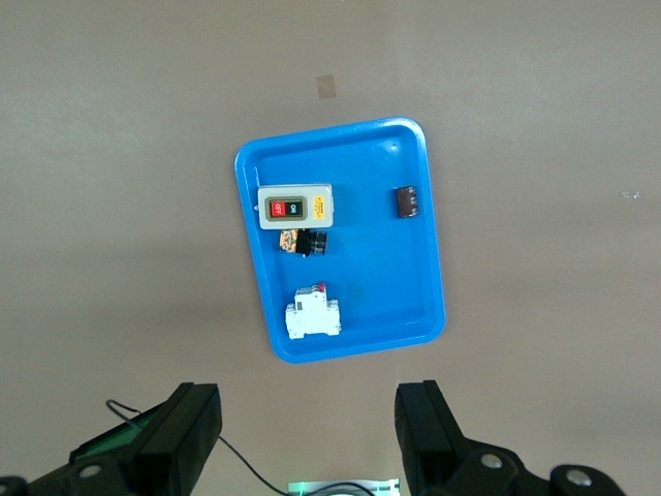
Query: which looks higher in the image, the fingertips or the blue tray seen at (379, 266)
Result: the blue tray seen at (379, 266)
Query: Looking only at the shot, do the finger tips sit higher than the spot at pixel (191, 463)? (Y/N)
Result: Y
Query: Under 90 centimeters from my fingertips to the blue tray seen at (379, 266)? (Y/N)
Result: Y
